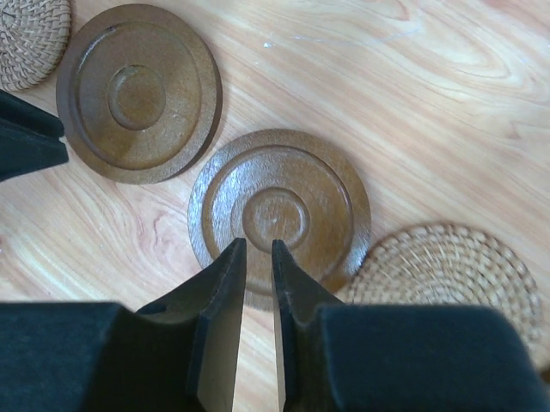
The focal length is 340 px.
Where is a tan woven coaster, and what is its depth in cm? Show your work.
Location: (434, 263)
Endpoints: (369, 254), (539, 300)
Apparent size = sqrt((539 - 369)^2 + (300 - 254)^2) = 176 px
Real size ≈ 9.5 cm
Distance = focal length * real size / apparent size = 340 * 9.5 / 176 = 18.4 cm
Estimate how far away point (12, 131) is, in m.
0.153
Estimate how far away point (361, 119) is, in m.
0.194
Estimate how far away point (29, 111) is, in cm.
16.8
